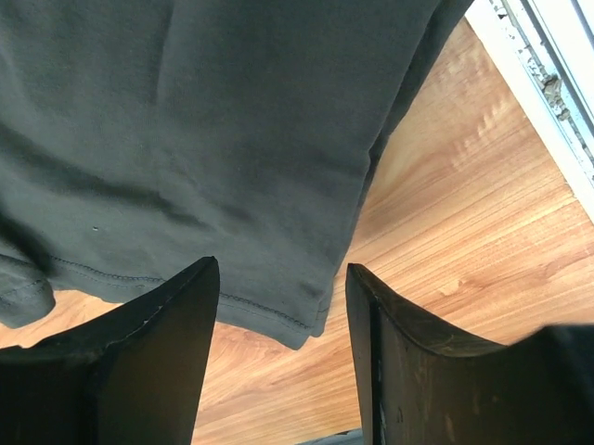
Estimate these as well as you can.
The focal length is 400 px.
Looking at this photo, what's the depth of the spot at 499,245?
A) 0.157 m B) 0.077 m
A
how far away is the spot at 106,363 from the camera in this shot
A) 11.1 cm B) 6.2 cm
B
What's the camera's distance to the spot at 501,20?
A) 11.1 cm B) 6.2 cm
A
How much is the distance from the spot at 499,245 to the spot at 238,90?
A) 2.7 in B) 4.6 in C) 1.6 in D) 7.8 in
B
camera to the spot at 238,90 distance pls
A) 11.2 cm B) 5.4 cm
A
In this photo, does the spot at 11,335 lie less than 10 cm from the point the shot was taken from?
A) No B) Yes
A
